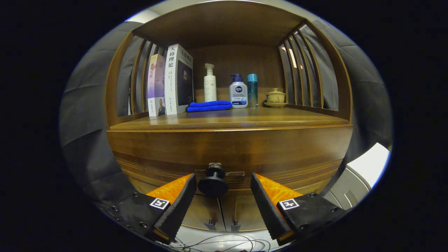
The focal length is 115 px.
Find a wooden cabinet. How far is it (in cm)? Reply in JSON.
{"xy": [140, 154], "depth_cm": 16.3}
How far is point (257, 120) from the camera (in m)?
0.16
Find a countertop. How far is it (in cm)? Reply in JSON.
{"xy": [245, 120], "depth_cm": 15.8}
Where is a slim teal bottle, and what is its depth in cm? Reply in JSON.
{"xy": [252, 89], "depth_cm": 37.1}
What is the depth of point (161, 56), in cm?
24.7
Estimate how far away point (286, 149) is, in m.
0.15
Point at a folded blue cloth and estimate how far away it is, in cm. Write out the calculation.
Location: (209, 105)
Edge pixels: (187, 107), (232, 104)
Size in pixels = √((232 - 187)² + (107 - 104)²) = 45 px
Actual size ≈ 13.4 cm
Distance = focal length · actual size / size in pixels = 115 · 13.4 / 45 = 34.2 cm
